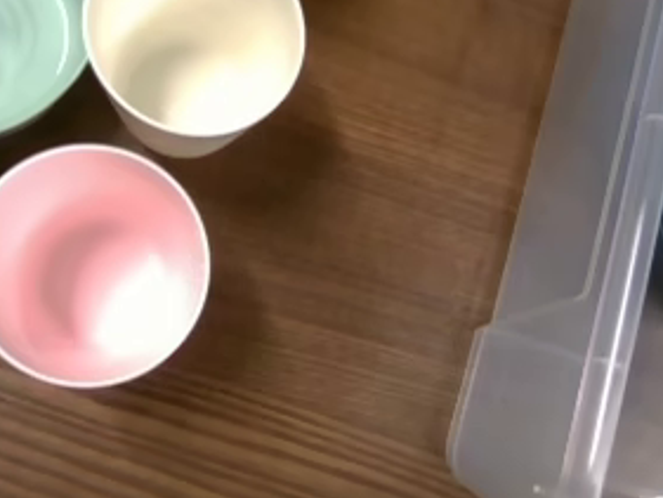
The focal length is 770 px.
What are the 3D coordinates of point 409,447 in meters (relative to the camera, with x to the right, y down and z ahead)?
(0.035, 0.089, 0.348)

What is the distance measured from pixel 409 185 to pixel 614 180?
121 mm

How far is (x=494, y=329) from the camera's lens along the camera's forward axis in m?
0.35

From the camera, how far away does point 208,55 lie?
0.34 metres

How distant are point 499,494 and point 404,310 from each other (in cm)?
9.9

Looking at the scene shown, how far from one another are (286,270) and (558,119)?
0.15 m

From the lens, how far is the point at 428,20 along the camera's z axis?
1.231 ft

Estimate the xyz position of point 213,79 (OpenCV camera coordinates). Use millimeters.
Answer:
(-53, -76, 343)

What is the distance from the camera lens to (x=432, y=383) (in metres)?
0.35

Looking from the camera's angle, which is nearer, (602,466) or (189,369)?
(602,466)

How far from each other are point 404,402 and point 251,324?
0.08 m

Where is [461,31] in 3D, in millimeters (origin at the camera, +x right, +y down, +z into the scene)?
(65, -108, 379)

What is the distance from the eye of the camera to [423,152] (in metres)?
0.37

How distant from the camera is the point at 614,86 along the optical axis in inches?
11.57

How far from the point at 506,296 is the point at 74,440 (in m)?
0.20

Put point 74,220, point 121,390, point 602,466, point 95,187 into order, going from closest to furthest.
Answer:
point 602,466 → point 95,187 → point 74,220 → point 121,390

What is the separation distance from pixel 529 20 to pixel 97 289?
0.25m

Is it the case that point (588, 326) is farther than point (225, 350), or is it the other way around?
point (225, 350)

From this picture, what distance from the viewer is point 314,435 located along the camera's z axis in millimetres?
339

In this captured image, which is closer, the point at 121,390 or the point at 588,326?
the point at 588,326

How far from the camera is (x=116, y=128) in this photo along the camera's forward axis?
33.4 centimetres

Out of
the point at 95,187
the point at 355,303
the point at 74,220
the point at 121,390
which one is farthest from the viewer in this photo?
the point at 355,303

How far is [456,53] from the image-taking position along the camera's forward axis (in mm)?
377
